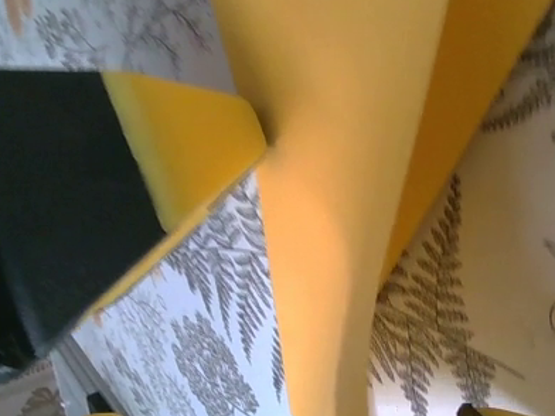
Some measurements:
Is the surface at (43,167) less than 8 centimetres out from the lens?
No.
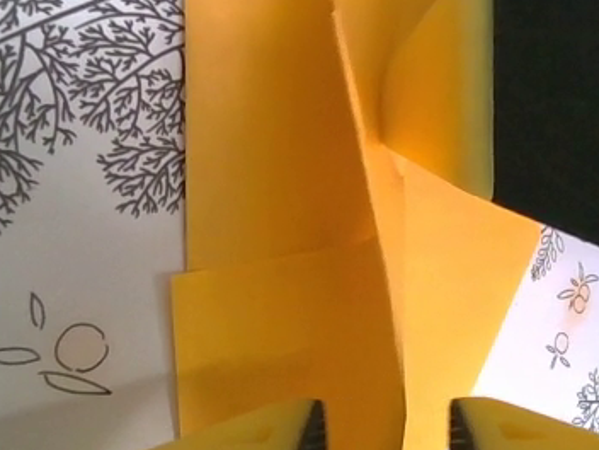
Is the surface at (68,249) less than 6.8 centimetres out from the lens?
No.
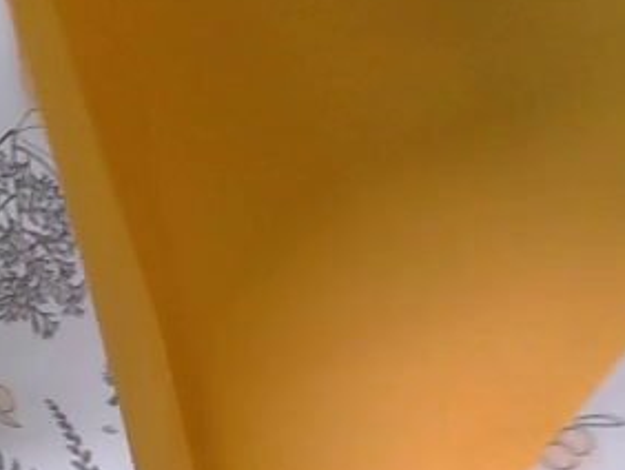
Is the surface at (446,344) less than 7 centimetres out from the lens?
No.
